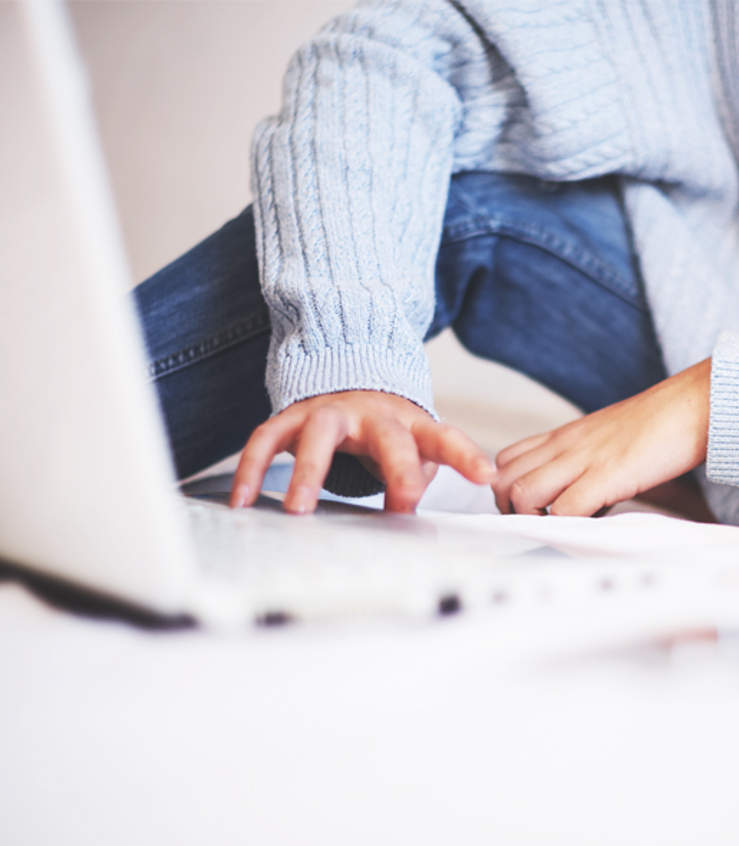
The distance between the lens and the ribbed cuff at (350, 374) is 38.9 cm.
Relative to the camera, the blue jeans sits at a depth of 61.4 cm.
Compared with point (442, 602), point (733, 263) is farther from the lens by 32.9 cm.
The estimated depth of point (333, 591) from the camera is 22.9 cm.
